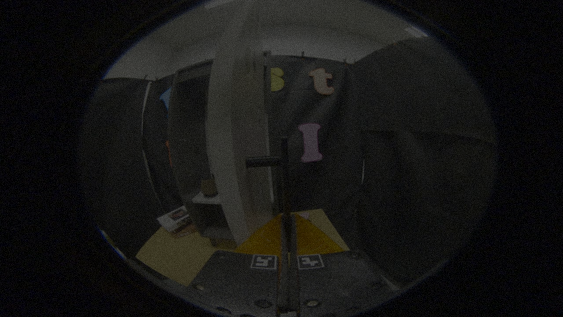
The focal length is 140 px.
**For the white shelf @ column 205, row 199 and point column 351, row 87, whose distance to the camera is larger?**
Point column 351, row 87

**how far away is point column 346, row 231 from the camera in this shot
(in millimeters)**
1313 millimeters

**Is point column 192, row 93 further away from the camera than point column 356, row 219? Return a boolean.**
False

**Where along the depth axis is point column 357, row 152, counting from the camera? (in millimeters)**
1128 millimeters

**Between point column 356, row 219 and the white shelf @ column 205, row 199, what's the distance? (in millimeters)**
1357 millimeters

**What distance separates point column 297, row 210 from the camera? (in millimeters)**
1205 millimeters

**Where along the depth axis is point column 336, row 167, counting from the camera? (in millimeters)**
1144 millimeters

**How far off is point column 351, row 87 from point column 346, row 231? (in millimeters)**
1635 millimeters

